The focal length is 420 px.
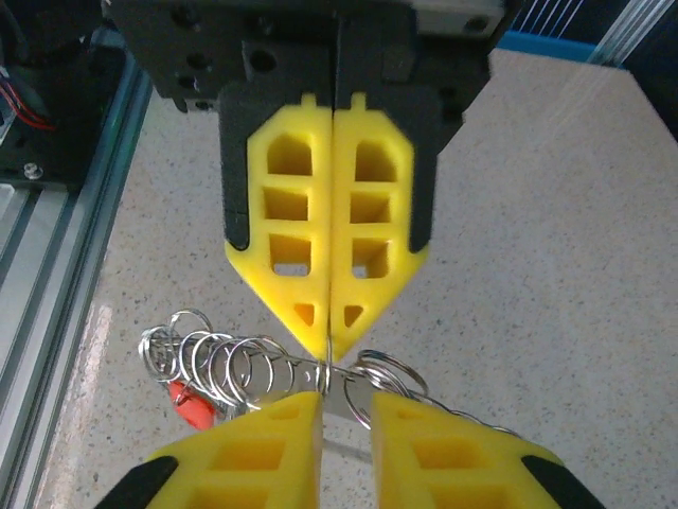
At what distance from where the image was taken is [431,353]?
0.344 meters

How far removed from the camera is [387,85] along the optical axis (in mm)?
95

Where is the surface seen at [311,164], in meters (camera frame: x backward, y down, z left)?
(-0.098, -0.022, 0.007)

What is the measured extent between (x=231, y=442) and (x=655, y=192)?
624 millimetres

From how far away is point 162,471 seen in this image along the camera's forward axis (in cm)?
6.1

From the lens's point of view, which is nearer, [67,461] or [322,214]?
[322,214]

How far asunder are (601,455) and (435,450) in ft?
1.117

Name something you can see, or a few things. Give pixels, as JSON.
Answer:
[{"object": "ring", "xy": [389, 373]}, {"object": "red-headed key", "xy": [189, 403]}]

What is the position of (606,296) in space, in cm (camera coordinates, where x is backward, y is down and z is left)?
(-41.4, 3.8, -26.8)

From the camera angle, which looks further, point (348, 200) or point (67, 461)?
point (67, 461)

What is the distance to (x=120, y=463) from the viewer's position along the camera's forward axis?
0.856 ft

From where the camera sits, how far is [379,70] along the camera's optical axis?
9.5 centimetres

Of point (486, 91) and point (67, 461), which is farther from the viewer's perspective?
point (486, 91)

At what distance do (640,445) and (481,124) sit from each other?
37.9 cm

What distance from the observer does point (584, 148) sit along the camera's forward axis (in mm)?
540

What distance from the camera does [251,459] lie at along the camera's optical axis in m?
0.072

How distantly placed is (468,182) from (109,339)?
14.89 inches

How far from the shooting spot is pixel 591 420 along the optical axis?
340mm
